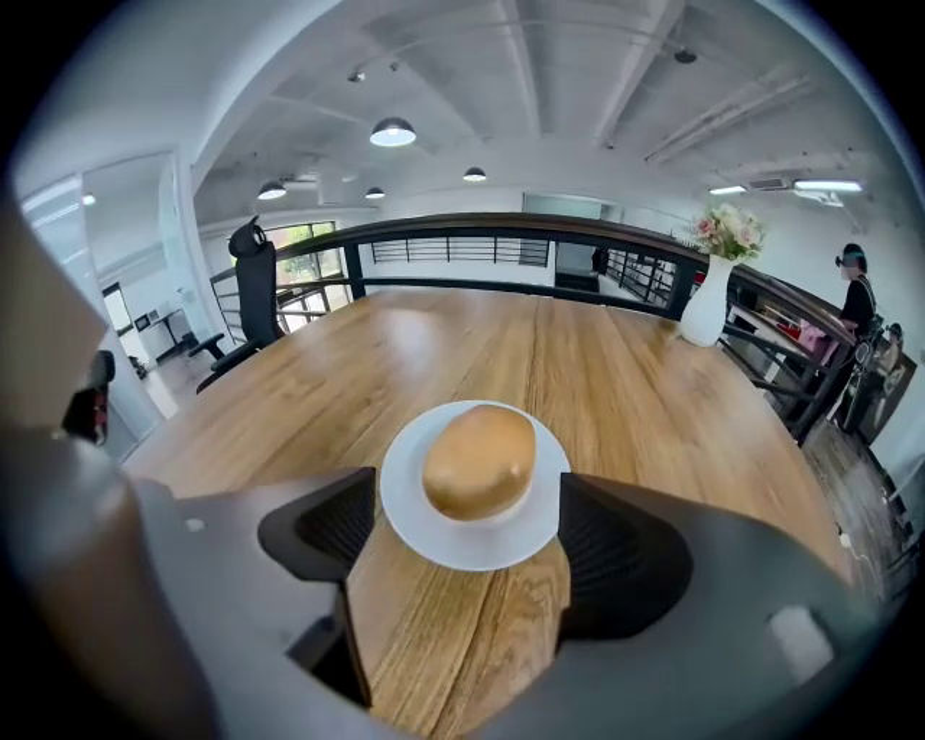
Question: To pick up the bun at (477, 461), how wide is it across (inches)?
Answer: Probably around 3 inches.

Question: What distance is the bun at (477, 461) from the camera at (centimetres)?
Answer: Depth: 12 centimetres.

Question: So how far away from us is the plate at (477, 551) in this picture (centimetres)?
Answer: Somewhere near 12 centimetres.

